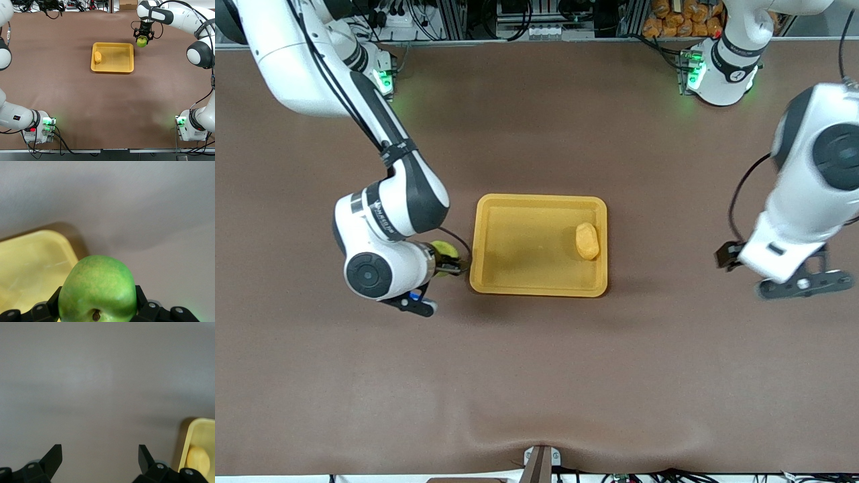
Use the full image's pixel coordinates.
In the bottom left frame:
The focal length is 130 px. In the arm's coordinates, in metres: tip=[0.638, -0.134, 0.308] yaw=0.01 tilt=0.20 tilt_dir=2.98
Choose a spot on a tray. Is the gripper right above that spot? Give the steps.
Tray: at (201, 429)
Spot straight below the gripper: (122, 416)
Error right in the image ~ 0.255 m
Error up in the image ~ -0.042 m
Image right, in the arm's axes = (cos(yaw), sin(yaw)) = (cos(0.01), sin(0.01)) = (1.000, 0.010)
Image up, in the arm's axes = (-sin(yaw), cos(yaw)) = (-0.010, 1.000)
Move = error right * image right + error up * image up = 0.255 * (1.000, 0.010) + (-0.042) * (-0.010, 1.000) = (0.255, -0.039) m
Target = tip + move = (0.638, -0.134) + (0.255, -0.039) = (0.893, -0.173) m
Length of the move = sqrt(0.255**2 + (-0.039)**2) = 0.258 m
Lined up (within 0.02 m)? 0.258 >= 0.02, so no
